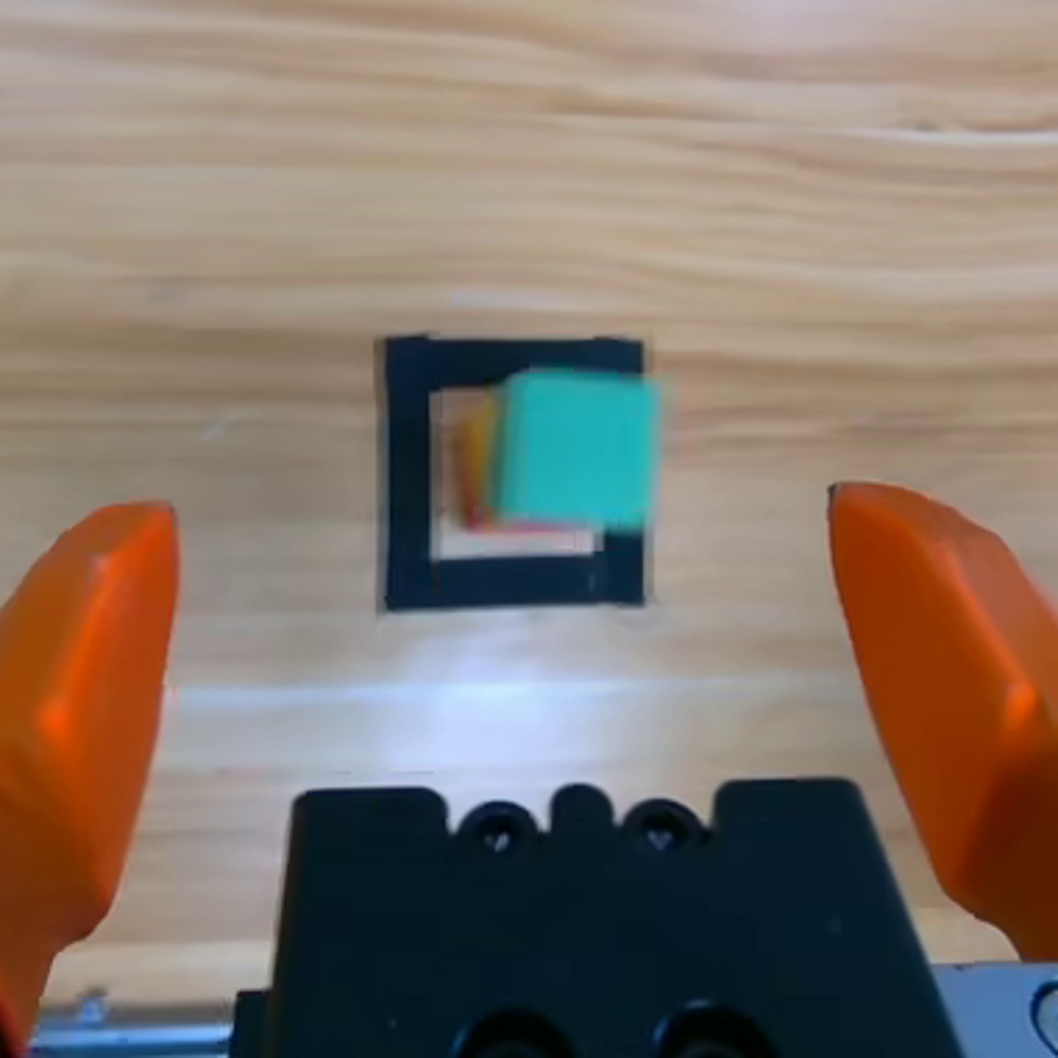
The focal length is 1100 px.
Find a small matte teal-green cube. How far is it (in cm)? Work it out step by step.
Pixel: (580, 441)
Opposite edges: (500, 443), (655, 455)
Apparent size = sqrt((655 - 500)^2 + (455 - 443)^2) = 155 px
Actual size ≈ 4.9 cm
Depth = focal length * actual size / apparent size = 1100 * 4.9 / 155 = 34.8 cm
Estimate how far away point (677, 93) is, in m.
0.426
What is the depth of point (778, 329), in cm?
42.6
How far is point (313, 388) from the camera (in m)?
0.407
